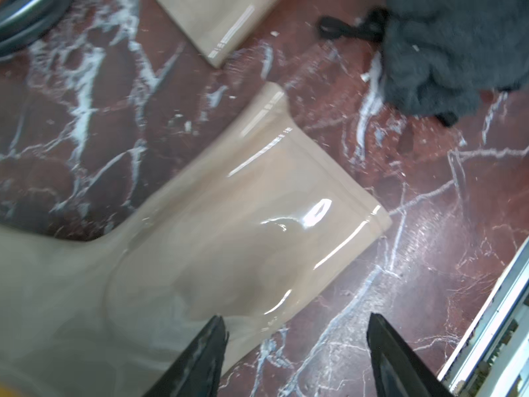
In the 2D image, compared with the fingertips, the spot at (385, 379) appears lower.
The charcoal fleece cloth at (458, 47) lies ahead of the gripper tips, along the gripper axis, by 0.12 m.
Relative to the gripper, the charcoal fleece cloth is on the right.
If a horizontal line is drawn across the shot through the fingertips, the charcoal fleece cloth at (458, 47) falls above it.
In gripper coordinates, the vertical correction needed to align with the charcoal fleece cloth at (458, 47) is 0.11 m up.
